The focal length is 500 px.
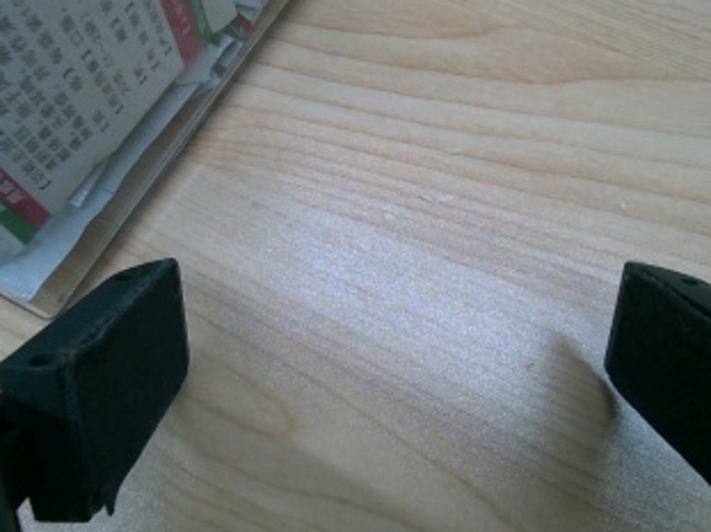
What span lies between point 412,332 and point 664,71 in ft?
0.363

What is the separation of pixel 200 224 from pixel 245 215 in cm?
1.1

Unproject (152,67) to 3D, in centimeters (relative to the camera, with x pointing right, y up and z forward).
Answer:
(-4.1, 4.0, 10.0)

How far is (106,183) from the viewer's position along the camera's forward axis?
10.2cm

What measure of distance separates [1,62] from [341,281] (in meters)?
0.071

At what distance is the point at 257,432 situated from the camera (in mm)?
95

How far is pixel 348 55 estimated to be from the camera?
0.143 meters

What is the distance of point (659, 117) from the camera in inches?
5.29

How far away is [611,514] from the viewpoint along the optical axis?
90 mm

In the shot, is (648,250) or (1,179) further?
(648,250)

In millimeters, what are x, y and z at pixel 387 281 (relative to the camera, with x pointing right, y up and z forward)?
(7, -4, 111)

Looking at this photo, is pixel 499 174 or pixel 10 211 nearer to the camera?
pixel 10 211

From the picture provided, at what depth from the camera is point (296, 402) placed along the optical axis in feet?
0.322

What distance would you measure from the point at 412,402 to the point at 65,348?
0.063 meters

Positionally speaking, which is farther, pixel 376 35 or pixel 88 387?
pixel 376 35

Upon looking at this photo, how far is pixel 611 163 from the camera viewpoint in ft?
0.416

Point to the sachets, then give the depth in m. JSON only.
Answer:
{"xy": [5, 97], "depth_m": 0.075}

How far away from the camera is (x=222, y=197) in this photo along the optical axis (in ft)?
0.394
